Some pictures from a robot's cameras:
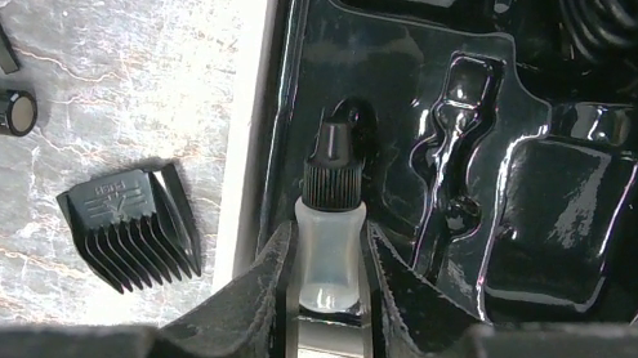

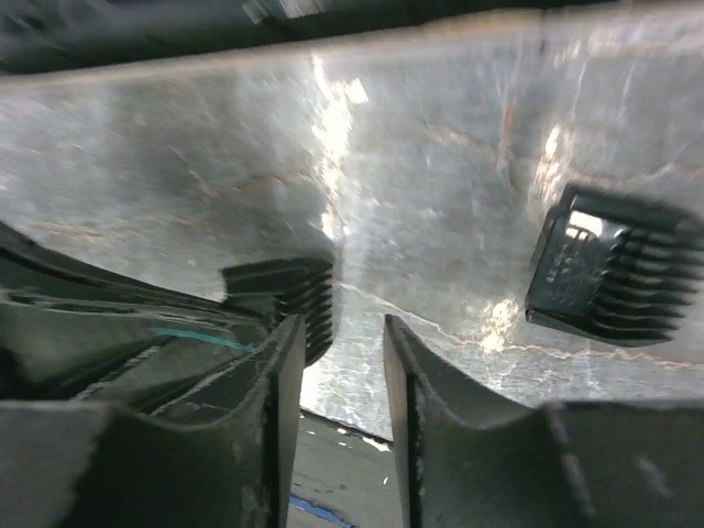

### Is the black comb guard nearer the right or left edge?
Right

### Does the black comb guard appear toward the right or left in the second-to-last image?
Left

